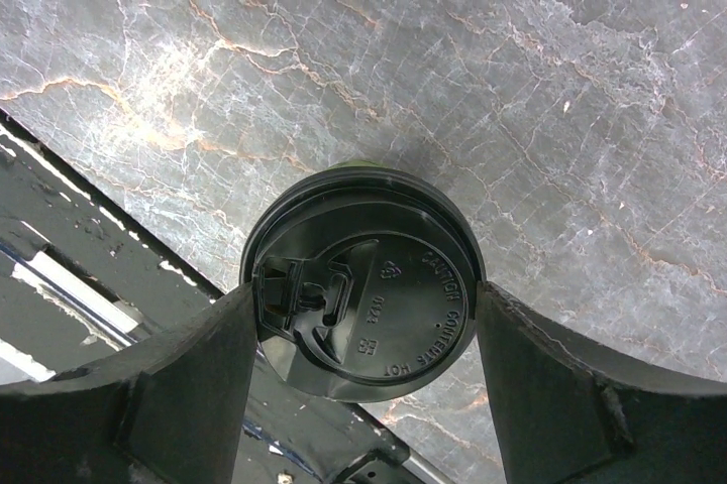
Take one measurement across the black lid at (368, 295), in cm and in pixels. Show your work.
True span ~ 8.5 cm
Opposite edges: (333, 170), (397, 395)
Span in the image = sqrt((397 - 333)**2 + (395 - 170)**2) = 234 px
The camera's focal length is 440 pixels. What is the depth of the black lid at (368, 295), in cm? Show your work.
Depth = focal length * true span / span in the image = 440 * 8.5 / 234 = 16.0 cm
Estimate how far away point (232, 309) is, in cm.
11.6
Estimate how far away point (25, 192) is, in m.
0.244
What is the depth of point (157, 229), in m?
0.256
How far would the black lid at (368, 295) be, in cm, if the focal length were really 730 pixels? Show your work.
Depth = focal length * true span / span in the image = 730 * 8.5 / 234 = 26.5 cm
